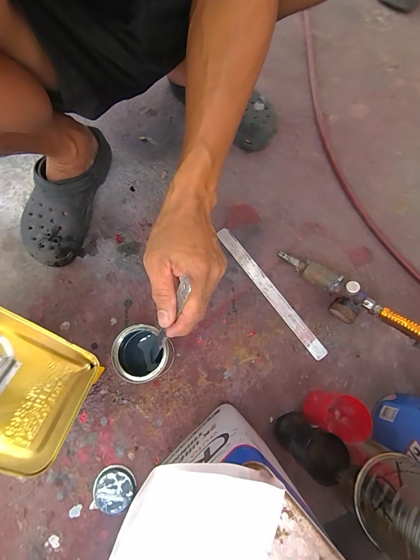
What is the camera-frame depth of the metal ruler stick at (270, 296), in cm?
47.9
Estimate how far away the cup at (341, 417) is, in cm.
38.2
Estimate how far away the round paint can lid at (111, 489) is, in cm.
39.4
